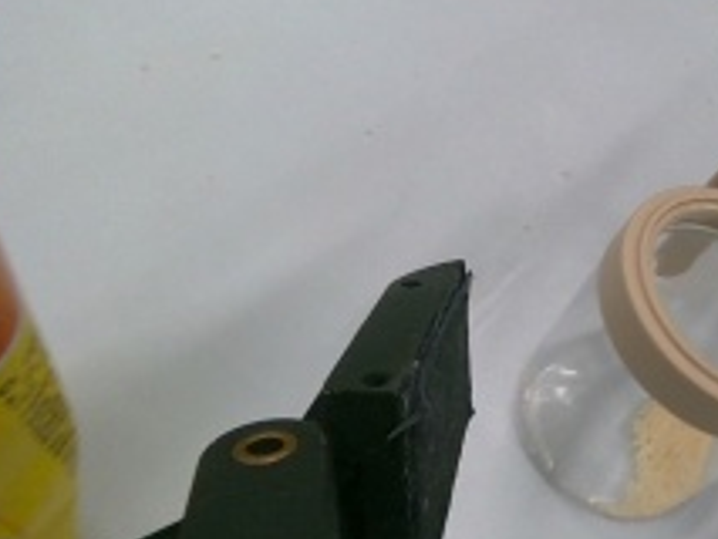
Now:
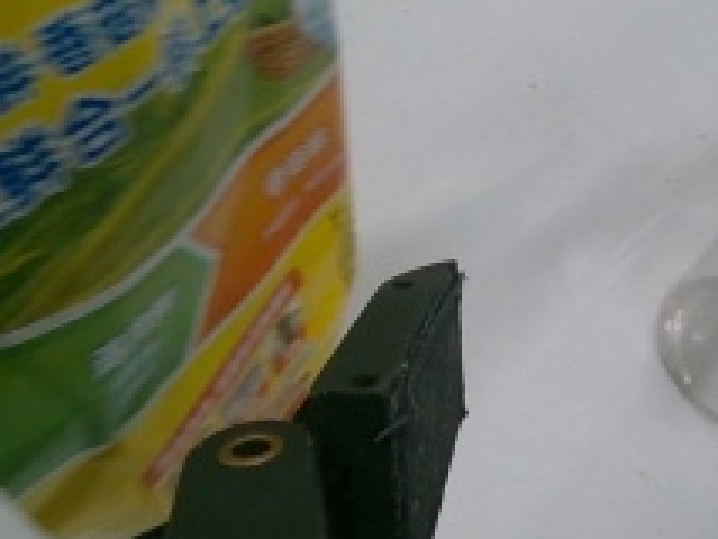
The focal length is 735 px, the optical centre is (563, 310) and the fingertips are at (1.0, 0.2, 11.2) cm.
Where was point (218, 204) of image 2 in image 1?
out of view
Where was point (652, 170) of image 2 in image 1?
[510, 216]
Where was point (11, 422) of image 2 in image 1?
out of view
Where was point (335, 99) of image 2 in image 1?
out of view
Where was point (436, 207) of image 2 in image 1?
[255, 287]
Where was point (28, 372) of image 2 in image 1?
out of view
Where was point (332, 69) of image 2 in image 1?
out of view
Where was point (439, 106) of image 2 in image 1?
[256, 166]
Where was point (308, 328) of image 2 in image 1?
out of view
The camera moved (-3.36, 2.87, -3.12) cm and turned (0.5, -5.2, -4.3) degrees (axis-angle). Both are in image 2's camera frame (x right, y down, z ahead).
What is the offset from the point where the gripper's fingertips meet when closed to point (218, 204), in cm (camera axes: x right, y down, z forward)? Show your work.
Same point in image 1: out of view, so can't triangulate
Estimated depth ≈ 12.1 cm
Right of the camera = (x - centre x) × depth / focal length = (218 - 563) × 12.1 / 735 = -5.7 cm
Down from the camera = (y - centre y) × depth / focal length = (204 - 310) × 12.1 / 735 = -1.7 cm
Offset = (right, down, depth) - fingertips = (-5.7, -1.7, 12.1) - (1.0, 0.2, 11.2) = (-6.7, -1.9, 0.9) cm
Would the fingertips close on that exact spot? no
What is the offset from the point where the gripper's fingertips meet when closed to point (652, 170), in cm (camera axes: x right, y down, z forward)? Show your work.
Same point in image 1: (510, 216)
Lens distortion: small
With the camera's turn undone = (510, 216) rotated by (-0.5, 5.2, 4.3) degrees = (584, 221)
Disparity in x = 584 - 652 = -68 px
Pixels from centre = 584 - 563 = 21 px
Depth = (focal length × move right - pixels from centre × move ahead) / disparity = (735 × (-3.36) - 21 × (-3.12)) / (-68) = (-2469.6 - (-65.52)) / (-68) = -2404.08 / (-68) = 35.4 cm
Right of the camera = (x - centre x) × depth / focal length = (652 - 563) × 35.4 / 735 = 4.3 cm
Down from the camera = (y - centre y) × depth / focal length = (170 - 310) × 35.4 / 735 = -6.7 cm
Offset = (right, down, depth) - fingertips = (4.3, -6.7, 35.4) - (1.0, 0.2, 11.2) = (3.3, -6.9, 24.2) cm
Would the fingertips close on that exact spot? no
